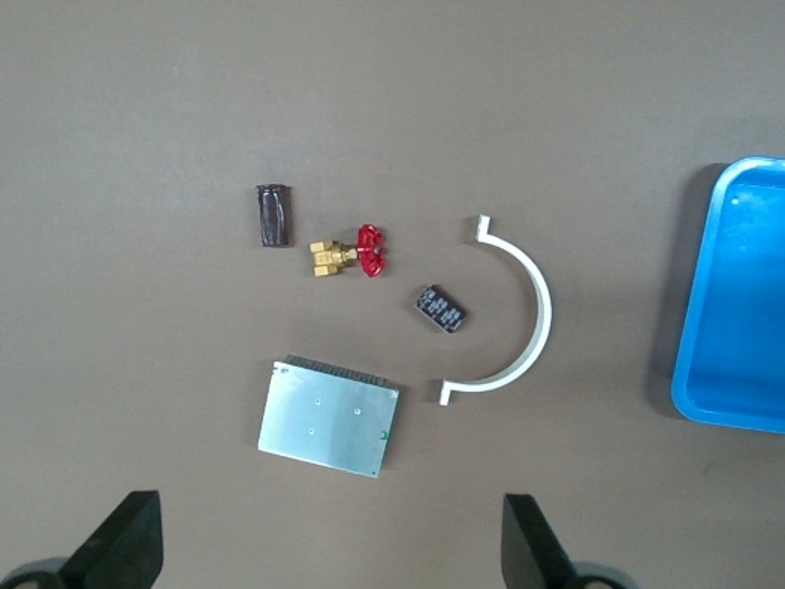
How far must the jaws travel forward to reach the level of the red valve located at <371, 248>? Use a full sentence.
The gripper's remaining advance to be level with the red valve located at <371, 248> is 406 mm.
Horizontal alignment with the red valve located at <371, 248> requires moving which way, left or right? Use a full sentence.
In this image, the red valve located at <371, 248> sits on the gripper's right.
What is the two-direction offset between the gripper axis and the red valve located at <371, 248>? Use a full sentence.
To center the red valve located at <371, 248> on the tool axis, the gripper moves 13 mm to the right and 83 mm up.
